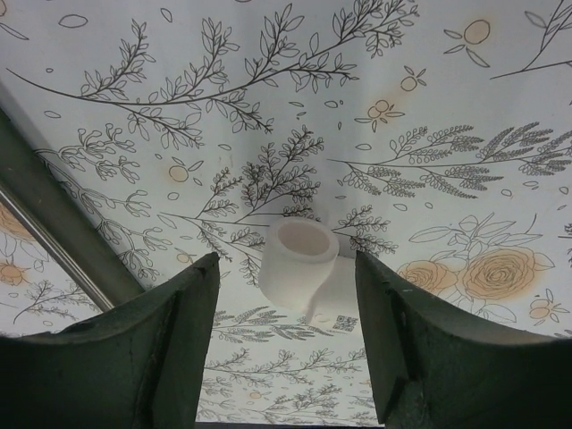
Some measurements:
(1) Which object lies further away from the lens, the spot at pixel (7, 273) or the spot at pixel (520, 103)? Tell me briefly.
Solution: The spot at pixel (7, 273), by depth.
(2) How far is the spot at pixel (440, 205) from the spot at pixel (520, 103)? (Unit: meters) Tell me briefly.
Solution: About 0.053 metres.
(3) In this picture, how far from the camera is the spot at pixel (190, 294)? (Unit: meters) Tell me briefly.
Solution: 0.112 metres or so.
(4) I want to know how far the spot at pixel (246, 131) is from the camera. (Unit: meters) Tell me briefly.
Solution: Roughly 0.151 metres from the viewpoint.
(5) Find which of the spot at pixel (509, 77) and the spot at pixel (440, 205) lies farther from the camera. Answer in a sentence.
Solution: The spot at pixel (440, 205) is further.
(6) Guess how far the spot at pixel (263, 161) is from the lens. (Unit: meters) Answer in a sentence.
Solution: The camera is 0.159 metres from the spot at pixel (263, 161).
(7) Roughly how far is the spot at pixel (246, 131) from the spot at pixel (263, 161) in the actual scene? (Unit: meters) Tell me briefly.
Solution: 0.015 metres
